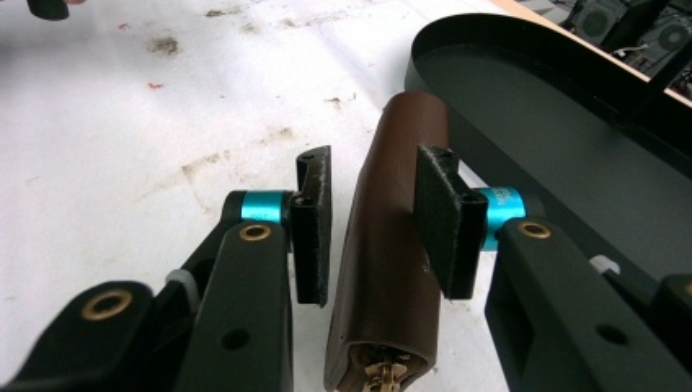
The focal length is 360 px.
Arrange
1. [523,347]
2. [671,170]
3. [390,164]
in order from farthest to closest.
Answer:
1. [671,170]
2. [390,164]
3. [523,347]

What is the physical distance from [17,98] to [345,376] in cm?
29.5

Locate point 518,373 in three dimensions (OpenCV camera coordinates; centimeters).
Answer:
(3.3, 3.4, 6.8)

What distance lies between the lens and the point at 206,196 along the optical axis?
20.9 centimetres

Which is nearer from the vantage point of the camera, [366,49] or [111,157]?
[111,157]

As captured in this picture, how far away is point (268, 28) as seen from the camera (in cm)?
32.8

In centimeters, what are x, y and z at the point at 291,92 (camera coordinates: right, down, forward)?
(-4.2, -8.0, 27.4)

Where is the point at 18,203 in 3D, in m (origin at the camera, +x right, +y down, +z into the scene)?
(-0.183, 0.004, 0.197)

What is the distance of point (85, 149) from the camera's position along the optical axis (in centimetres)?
22.4

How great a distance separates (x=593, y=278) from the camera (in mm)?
61

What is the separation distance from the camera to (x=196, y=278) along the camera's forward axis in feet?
0.248

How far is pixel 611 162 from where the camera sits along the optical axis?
0.250 metres

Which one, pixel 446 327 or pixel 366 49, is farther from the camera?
pixel 366 49

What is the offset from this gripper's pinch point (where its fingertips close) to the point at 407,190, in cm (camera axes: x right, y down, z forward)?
(1.6, -0.9, 3.2)

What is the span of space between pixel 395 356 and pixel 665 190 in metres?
0.249

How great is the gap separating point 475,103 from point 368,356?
0.773 ft

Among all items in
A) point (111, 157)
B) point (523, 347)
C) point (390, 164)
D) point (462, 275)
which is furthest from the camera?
point (111, 157)

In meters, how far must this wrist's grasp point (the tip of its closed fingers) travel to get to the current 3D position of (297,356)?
0.087

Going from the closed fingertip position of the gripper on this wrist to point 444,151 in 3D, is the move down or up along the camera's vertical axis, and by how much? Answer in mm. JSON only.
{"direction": "up", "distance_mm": 20}

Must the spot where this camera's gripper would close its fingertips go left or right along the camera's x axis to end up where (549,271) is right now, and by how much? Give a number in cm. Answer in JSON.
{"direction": "right", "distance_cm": 2.7}

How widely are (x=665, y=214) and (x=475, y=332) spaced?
0.159 meters

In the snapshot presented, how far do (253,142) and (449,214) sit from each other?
0.179 m

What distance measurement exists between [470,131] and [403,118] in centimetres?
6.7

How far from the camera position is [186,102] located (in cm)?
25.9

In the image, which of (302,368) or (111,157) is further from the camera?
(111,157)

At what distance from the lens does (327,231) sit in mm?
95

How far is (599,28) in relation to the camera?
120.7cm
